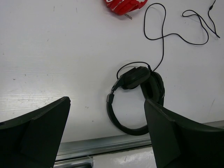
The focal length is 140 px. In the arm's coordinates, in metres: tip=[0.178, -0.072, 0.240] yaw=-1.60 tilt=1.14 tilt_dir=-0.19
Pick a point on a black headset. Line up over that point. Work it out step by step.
Black headset: at (136, 78)
Spot straight below the gripper: (81, 110)
Gap right in the picture ≈ 0.129 m
Gap up in the picture ≈ 0.082 m
Picture right, in the arm's axes = (cos(yaw), sin(yaw)) = (cos(-1.60), sin(-1.60)) = (-0.029, -1.000)
Picture up, in the arm's axes = (-sin(yaw), cos(yaw)) = (1.000, -0.029)
Move = gap right * picture right + gap up * picture up = 0.129 * (-0.029, -1.000) + 0.082 * (1.000, -0.029) = (0.078, -0.131) m
Goal = tip + move = (0.178, -0.072) + (0.078, -0.131) = (0.256, -0.203) m
Length of the move = sqrt(0.078^2 + (-0.131)^2) = 0.152 m
Lined up already (within 0.02 m)? 0.152 >= 0.02, so no
